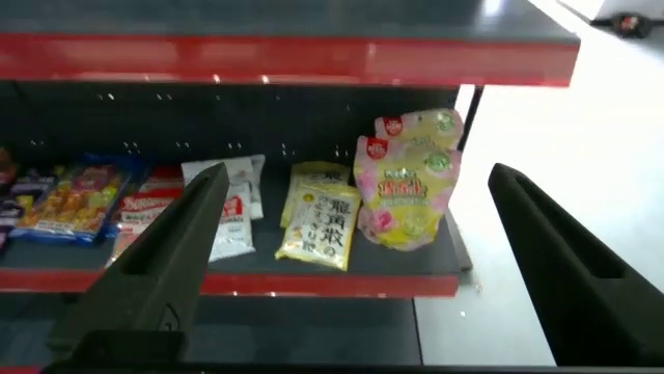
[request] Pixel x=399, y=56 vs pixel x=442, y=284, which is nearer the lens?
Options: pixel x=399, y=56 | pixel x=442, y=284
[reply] pixel x=399, y=56
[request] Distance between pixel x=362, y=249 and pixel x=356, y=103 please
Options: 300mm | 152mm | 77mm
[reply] 300mm
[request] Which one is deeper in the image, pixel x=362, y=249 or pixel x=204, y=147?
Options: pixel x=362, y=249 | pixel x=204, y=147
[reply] pixel x=204, y=147
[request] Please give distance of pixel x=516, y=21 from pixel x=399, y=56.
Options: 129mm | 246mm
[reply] 129mm
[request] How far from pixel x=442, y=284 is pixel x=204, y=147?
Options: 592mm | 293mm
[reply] 592mm
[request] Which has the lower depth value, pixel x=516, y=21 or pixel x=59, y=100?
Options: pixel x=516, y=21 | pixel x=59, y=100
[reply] pixel x=516, y=21
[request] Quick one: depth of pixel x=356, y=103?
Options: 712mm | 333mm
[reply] 712mm
